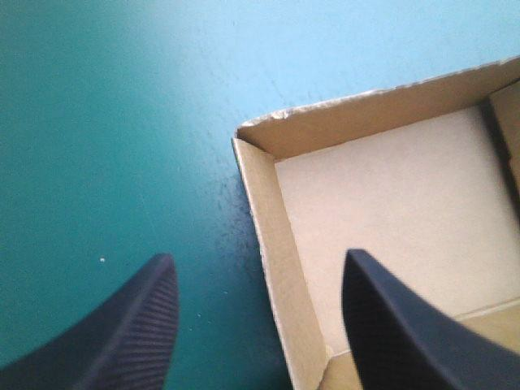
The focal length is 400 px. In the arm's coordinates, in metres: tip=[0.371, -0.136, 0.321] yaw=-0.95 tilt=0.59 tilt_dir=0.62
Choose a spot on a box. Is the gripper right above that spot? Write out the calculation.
Box: at (401, 174)
Where the gripper would land: (260, 271)
Error right in the picture ≈ 0.134 m
Error up in the picture ≈ 0.085 m
Picture right, in the arm's axes = (cos(yaw), sin(yaw)) = (cos(-0.95), sin(-0.95)) = (0.582, -0.813)
Picture up, in the arm's axes = (-sin(yaw), cos(yaw)) = (0.813, 0.582)
Move = error right × picture right + error up × picture up = 0.134 × (0.582, -0.813) + 0.085 × (0.813, 0.582) = (0.147, -0.059) m
Goal = tip + move = (0.371, -0.136) + (0.147, -0.059) = (0.518, -0.195) m
Length of the move = √(0.147² + (-0.059)²) = 0.158 m
Lined up (within 0.02 m)? 0.158 ≥ 0.02, so no
